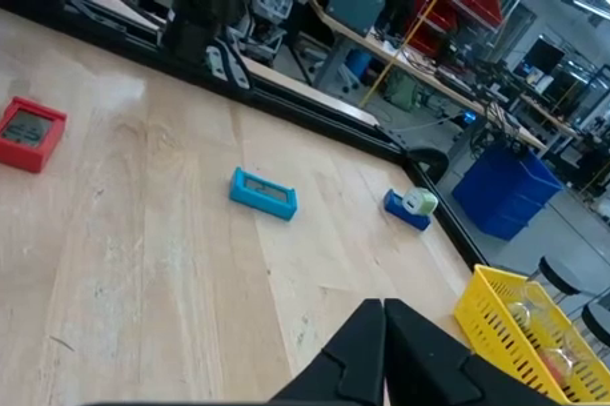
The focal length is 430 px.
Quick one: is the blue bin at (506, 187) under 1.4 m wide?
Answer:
Yes.
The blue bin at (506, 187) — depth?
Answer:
Its depth is about 292.6 cm.
